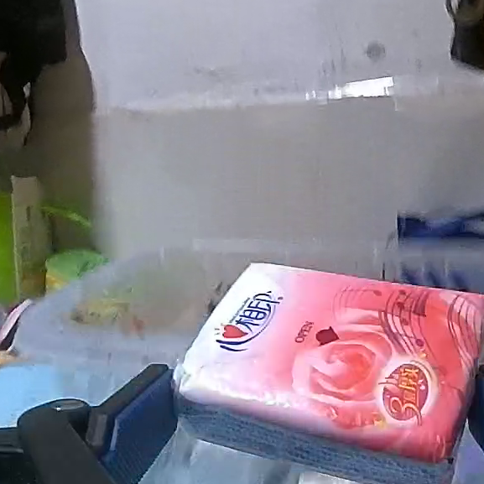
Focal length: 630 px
> Give me the longest visible dimension of the pink tissue pack at (x=361, y=362).
A) 12.0 centimeters
B) 6.0 centimeters
B
